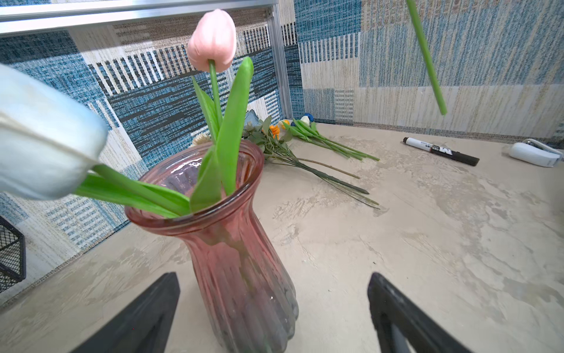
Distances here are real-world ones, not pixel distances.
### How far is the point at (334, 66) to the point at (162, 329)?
73.1 centimeters.

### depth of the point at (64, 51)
35.8 centimeters.

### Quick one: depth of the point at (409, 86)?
54.4 centimeters.

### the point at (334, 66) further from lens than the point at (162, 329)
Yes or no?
Yes.

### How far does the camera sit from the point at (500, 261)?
25.5 centimeters.

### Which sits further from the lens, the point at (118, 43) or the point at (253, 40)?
The point at (253, 40).

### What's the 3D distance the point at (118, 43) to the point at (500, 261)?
73.4 centimeters.

